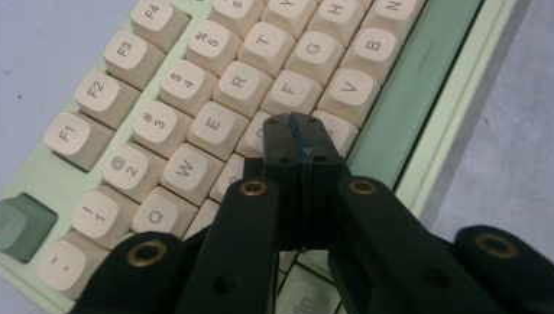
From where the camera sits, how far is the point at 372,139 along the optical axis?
0.10 m

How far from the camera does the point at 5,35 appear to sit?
18.9 cm

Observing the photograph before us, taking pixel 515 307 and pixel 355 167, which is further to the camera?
pixel 355 167

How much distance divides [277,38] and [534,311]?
107 mm

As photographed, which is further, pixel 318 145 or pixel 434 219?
pixel 434 219

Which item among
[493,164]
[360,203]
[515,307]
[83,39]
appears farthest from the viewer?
[83,39]

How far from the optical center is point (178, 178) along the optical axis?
0.354 ft

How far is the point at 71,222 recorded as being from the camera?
0.345 ft

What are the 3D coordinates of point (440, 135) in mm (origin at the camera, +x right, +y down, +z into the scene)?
(57, -8, 109)

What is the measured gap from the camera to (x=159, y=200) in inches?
4.19

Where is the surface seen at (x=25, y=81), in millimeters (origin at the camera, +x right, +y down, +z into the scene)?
(-143, -43, 175)

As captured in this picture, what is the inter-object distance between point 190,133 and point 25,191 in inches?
2.71

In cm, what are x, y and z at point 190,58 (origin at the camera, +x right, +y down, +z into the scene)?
(-3.4, -3.8, 12.1)

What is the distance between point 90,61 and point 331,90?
0.460ft

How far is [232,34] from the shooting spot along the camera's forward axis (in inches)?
4.76

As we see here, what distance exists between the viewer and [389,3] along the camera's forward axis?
11.8 centimetres

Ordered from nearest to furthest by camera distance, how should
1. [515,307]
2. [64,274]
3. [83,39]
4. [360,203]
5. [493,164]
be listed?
1. [515,307]
2. [360,203]
3. [64,274]
4. [493,164]
5. [83,39]

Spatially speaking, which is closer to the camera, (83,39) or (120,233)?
(120,233)

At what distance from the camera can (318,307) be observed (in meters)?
0.09

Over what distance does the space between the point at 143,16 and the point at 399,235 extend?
121 mm

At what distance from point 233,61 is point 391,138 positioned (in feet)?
0.21

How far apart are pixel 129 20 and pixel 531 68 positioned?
0.552 feet

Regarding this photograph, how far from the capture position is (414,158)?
0.11 m
